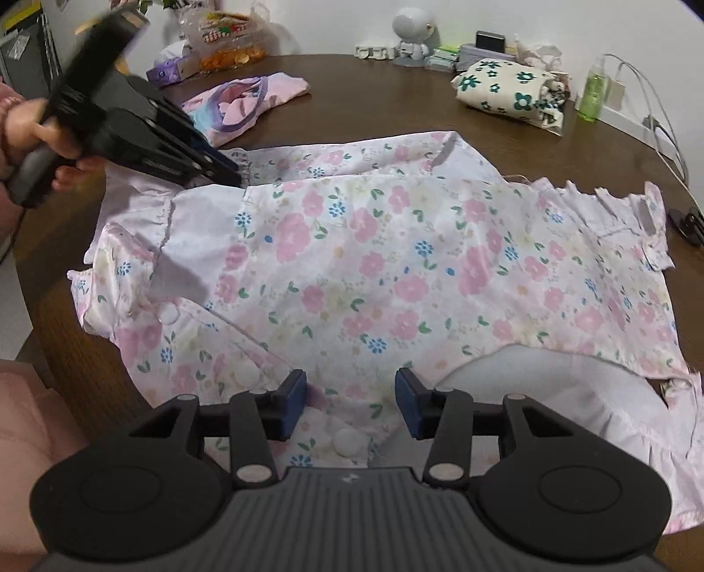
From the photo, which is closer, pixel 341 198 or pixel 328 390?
pixel 328 390

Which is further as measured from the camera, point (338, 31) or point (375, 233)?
point (338, 31)

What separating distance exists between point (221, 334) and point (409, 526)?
0.522ft

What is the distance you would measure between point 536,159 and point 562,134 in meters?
0.12

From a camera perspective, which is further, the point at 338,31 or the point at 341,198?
the point at 338,31

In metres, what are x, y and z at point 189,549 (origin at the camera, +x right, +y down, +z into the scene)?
(-0.025, 0.038, 0.035)

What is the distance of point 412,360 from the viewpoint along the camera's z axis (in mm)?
159

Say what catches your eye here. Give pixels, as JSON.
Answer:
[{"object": "floral garment", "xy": [672, 473]}]

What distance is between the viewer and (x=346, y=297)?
0.20 metres

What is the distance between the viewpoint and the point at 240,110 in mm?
376

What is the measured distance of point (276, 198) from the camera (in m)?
0.21

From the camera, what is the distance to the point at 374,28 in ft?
1.78

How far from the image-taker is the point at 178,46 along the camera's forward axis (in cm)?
63.5

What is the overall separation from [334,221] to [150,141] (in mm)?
145

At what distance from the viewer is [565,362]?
0.16 metres

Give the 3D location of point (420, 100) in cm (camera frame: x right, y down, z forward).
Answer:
(9.5, -28.4, 39.8)

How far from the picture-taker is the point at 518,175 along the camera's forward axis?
0.911 feet

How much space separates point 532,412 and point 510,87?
0.41 m
